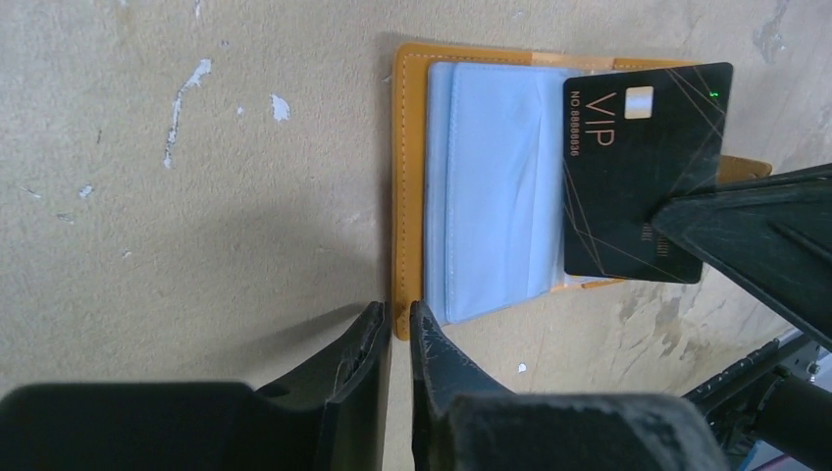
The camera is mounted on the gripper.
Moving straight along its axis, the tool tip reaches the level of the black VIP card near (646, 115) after 5.4 centimeters.
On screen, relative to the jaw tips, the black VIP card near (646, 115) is higher.
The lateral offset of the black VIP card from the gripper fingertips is 8.9 centimeters right.
